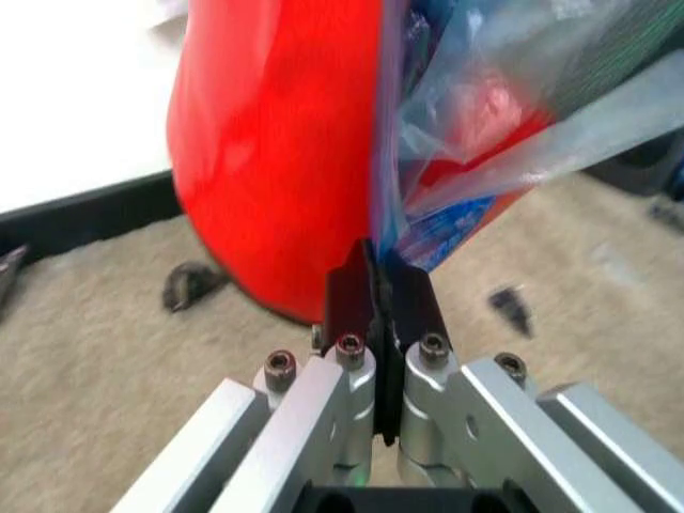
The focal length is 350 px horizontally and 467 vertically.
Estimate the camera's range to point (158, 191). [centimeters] approximately 42 centimeters
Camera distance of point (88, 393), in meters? approximately 0.30 meters
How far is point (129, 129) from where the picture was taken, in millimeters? approximately 373 millimeters
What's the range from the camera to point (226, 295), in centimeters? approximately 39 centimeters
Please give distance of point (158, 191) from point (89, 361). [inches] approximately 7 inches
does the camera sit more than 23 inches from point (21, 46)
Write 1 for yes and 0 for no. 0
